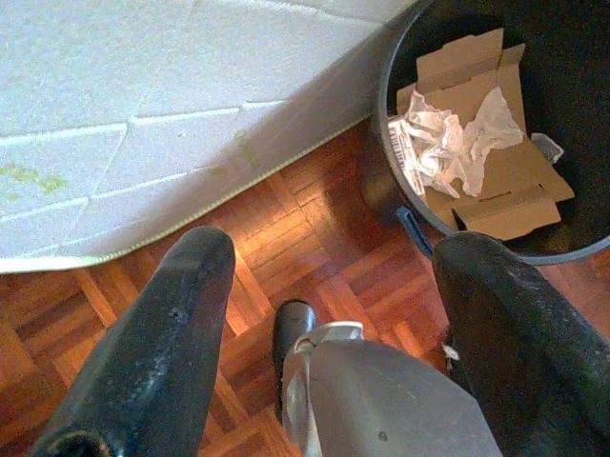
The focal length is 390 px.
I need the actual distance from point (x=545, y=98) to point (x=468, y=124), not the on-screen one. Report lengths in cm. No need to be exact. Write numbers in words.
Ten centimetres.
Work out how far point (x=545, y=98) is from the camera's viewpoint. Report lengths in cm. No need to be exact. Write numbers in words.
Forty-eight centimetres.
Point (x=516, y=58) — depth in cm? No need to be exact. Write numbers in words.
Forty-six centimetres.
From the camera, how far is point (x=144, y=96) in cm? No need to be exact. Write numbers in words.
Twenty-three centimetres.
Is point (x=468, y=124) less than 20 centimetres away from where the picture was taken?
No.
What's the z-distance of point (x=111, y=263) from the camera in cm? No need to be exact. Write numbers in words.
Sixty-two centimetres.
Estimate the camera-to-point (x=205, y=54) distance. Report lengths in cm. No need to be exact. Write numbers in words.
Twenty-three centimetres.
